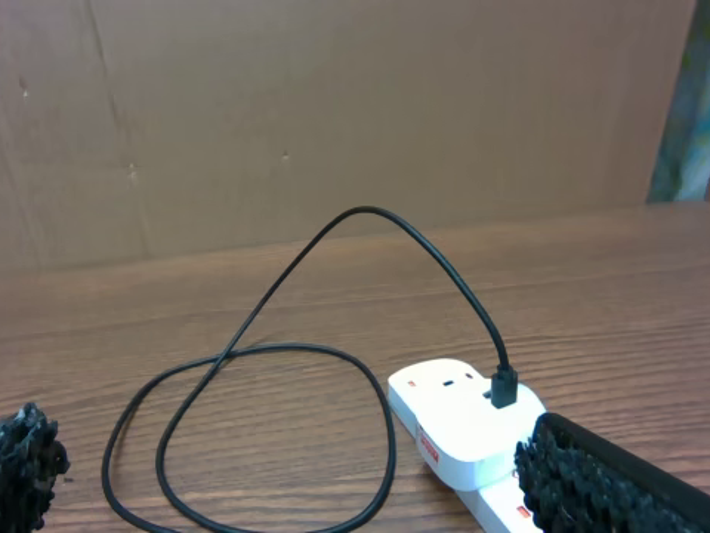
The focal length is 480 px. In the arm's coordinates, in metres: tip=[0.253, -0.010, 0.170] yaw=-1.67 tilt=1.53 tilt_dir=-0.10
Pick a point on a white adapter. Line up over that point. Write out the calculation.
White adapter: pixel (466, 431)
Spot straight below the gripper: below the image
Offset right in the image ≈ 0.081 m
Offset up in the image ≈ 0.130 m
Image right, in the arm's axes = (cos(yaw), sin(yaw)) = (cos(-1.67), sin(-1.67)) = (-0.099, -0.995)
Image up, in the arm's axes = (-sin(yaw), cos(yaw)) = (0.995, -0.099)
Move = offset right × image right + offset up × image up = 0.081 × (-0.099, -0.995) + 0.130 × (0.995, -0.099) = (0.121, -0.093) m
Goal = tip + move = (0.253, -0.010) + (0.121, -0.093) = (0.374, -0.103) m
Distance to move = √(0.121² + (-0.093)²) = 0.153 m
Already lined up (within 0.02 m)? 0.153 ≥ 0.02, so no
